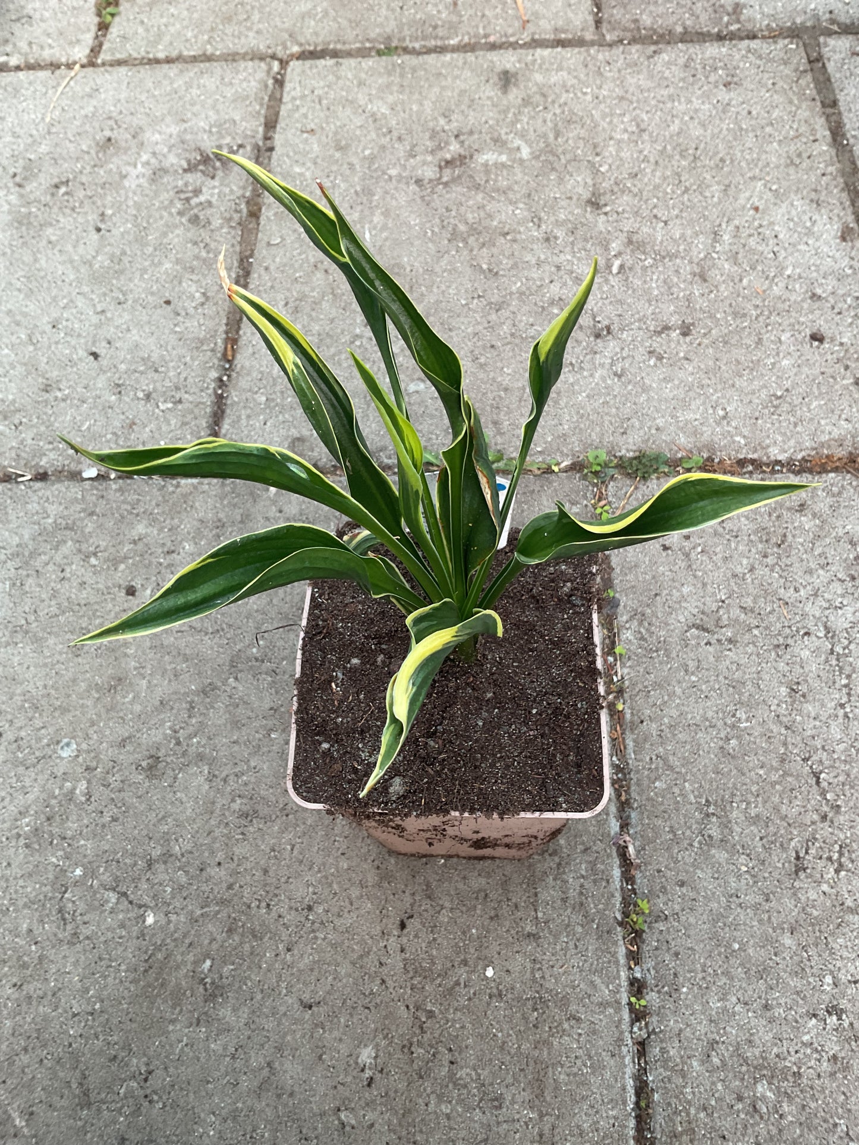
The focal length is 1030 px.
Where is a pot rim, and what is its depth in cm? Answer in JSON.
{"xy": [463, 812], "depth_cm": 43.3}
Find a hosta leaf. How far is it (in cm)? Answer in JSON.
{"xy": [266, 475], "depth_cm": 33.9}
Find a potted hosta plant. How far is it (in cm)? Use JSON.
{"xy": [425, 585], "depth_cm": 40.5}
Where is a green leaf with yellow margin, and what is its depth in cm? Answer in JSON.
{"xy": [257, 576], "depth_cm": 32.8}
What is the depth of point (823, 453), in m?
0.615
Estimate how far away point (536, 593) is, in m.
0.471
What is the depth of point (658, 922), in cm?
52.0
